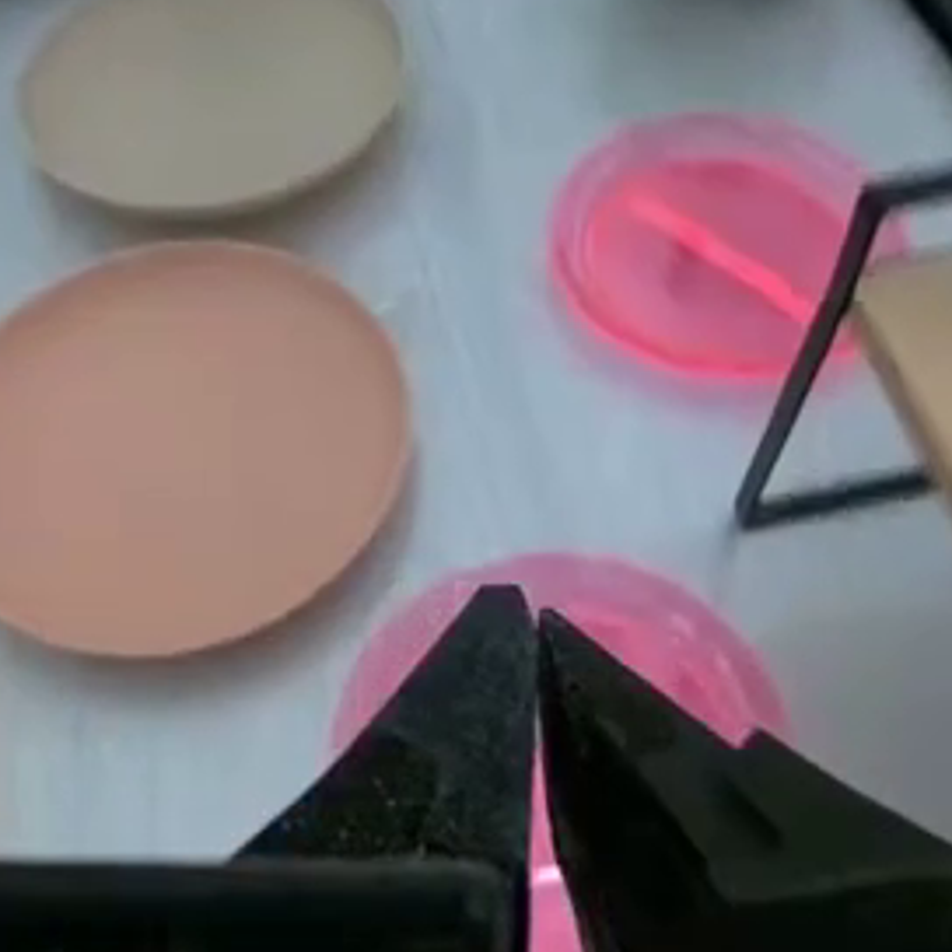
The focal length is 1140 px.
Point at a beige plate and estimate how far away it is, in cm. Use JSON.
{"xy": [208, 92], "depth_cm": 60.0}
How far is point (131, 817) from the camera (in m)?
0.391
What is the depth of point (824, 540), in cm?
43.3
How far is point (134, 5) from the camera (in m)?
0.628
